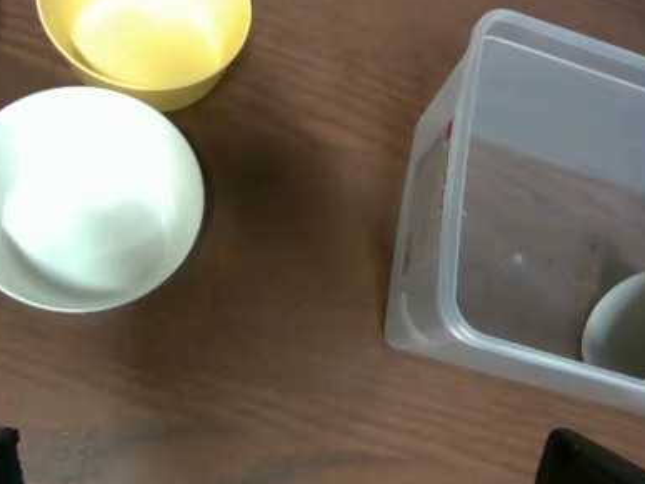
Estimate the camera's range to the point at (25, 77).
31.5 centimetres
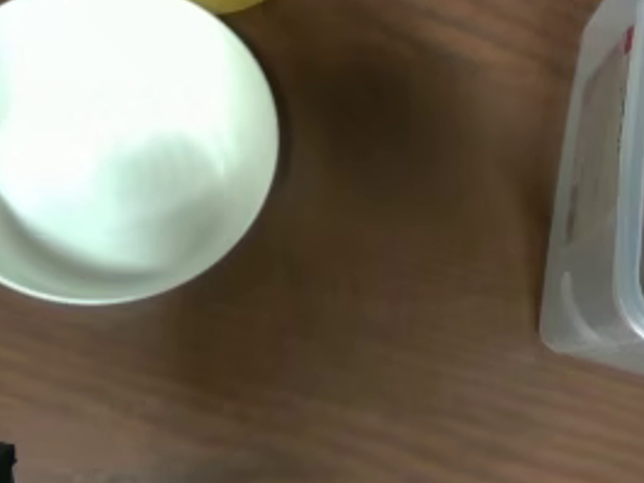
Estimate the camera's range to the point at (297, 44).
34.6 centimetres
